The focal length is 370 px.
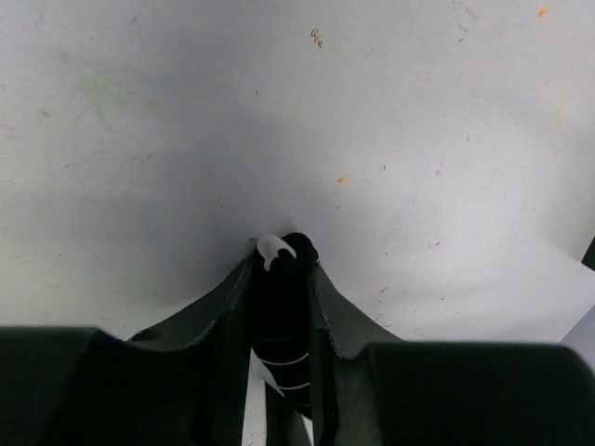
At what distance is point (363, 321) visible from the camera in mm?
86

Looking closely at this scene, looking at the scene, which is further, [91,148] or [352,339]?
[91,148]

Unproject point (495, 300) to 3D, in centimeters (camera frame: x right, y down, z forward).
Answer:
(17.4, 6.5, 31.4)

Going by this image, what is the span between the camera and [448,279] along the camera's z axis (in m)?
0.247

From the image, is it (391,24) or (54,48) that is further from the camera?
(391,24)

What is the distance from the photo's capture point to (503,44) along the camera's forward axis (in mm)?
147

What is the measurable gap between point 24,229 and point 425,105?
146 millimetres

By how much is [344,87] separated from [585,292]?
19.35 inches

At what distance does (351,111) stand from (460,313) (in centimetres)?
22.7

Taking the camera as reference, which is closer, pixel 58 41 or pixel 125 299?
pixel 58 41

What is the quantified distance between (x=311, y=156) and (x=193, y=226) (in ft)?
0.163

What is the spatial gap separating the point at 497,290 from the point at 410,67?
24.0 centimetres

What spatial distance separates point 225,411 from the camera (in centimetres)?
8.6

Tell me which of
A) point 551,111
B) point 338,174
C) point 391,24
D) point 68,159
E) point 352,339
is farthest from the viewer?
point 551,111

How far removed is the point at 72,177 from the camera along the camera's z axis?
0.329 ft

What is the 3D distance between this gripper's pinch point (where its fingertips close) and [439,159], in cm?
9.0

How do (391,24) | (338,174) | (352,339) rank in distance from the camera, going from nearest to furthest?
(352,339) < (391,24) < (338,174)

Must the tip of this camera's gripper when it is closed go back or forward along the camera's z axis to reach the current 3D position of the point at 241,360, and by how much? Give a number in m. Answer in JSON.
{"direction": "back", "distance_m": 0.041}

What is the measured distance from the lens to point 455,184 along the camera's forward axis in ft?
0.616

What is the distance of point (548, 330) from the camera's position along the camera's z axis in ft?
1.545

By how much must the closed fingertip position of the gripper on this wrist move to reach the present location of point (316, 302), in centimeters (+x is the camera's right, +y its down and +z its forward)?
(1.1, 0.3, -5.1)

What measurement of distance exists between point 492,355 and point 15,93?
0.350 ft

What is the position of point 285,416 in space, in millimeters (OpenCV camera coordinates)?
(-5, 87, 164)

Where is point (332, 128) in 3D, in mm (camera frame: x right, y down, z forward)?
(13, -35, 132)

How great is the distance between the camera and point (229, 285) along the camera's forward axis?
0.366 ft

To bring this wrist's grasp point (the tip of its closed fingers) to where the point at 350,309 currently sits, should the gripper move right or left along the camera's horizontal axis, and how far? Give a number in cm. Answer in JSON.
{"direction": "right", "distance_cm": 2.0}

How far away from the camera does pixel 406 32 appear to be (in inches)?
4.86
